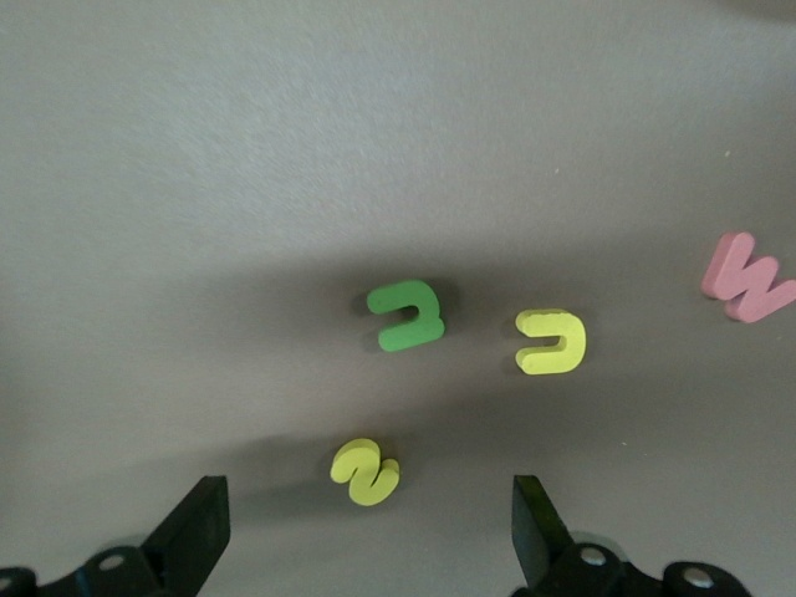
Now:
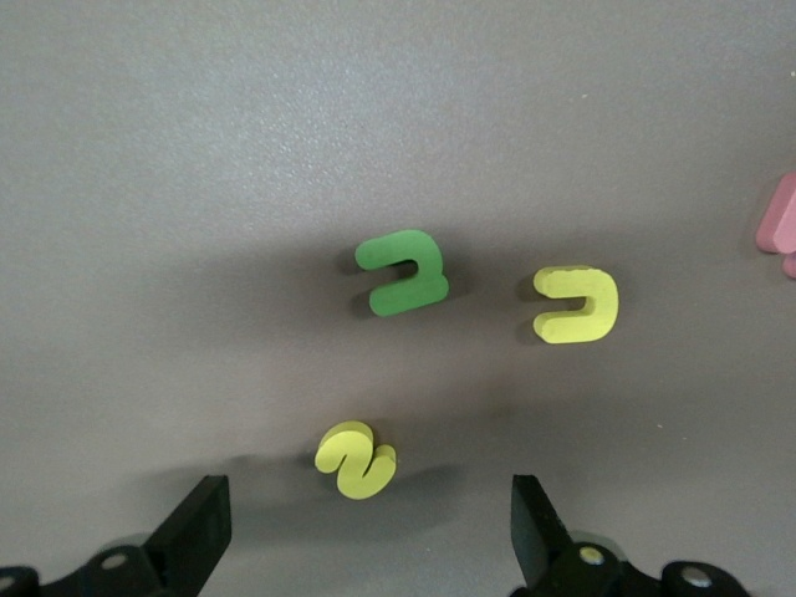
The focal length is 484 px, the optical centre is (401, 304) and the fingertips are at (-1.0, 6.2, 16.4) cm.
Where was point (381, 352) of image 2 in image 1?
[387, 380]
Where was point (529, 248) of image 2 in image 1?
[511, 294]
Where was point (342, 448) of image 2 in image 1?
[354, 462]
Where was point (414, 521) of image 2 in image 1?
[414, 525]
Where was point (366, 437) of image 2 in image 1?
[374, 452]
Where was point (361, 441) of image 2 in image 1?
[370, 456]
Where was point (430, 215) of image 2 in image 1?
[429, 267]
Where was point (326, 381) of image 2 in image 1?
[341, 404]
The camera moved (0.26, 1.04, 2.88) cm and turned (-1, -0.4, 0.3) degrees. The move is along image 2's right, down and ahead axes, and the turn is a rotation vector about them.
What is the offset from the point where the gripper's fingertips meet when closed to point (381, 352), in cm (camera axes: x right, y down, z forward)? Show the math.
Same point in image 1: (387, 380)
Lens distortion: small
Without the rotation = (387, 380) rotated by (1, 0.4, -0.3) degrees = (391, 371)
Parallax in y = 371 - 352 = 19 px
Pixels from centre = 371 - 304 = 67 px
Depth = (focal length × move down - pixels from centre × move ahead) / parallax = (484 × 1.04 - 67 × 2.88) / 19 = (503.36 - 192.96) / 19 = 310.4 / 19 = 16.3 cm
Right of the camera = (x - centre x) × depth / focal length = (381 - 401) × 16.3 / 484 = -0.7 cm
Down from the camera = (y - centre y) × depth / focal length = (352 - 304) × 16.3 / 484 = 1.6 cm
Offset = (right, down, depth) - fingertips = (-0.7, 1.6, 16.3) - (-1.0, 6.2, 16.4) = (0.3, -4.6, -0.1) cm
Would the fingertips close on that exact spot? no
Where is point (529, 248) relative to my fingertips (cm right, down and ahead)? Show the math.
Same point in image 1: (511, 294)
Lens distortion: small
Without the rotation = (511, 294) rotated by (1, 0.4, -0.3) degrees = (515, 285)
Parallax in y = 285 - 248 = 37 px
Pixels from centre = 285 - 304 = -19 px
Depth = (focal length × move down - pixels from centre × move ahead) / parallax = (484 × 1.04 - (-19) × 2.88) / 37 = (503.36 - (-54.72)) / 37 = 558.08 / 37 = 15.1 cm
Right of the camera = (x - centre x) × depth / focal length = (529 - 401) × 15.1 / 484 = 4.0 cm
Down from the camera = (y - centre y) × depth / focal length = (248 - 304) × 15.1 / 484 = -1.7 cm
Offset = (right, down, depth) - fingertips = (4.0, -1.7, 15.1) - (-1.0, 6.2, 16.4) = (5.0, -7.9, -1.3) cm
Would the fingertips close on that exact spot? no
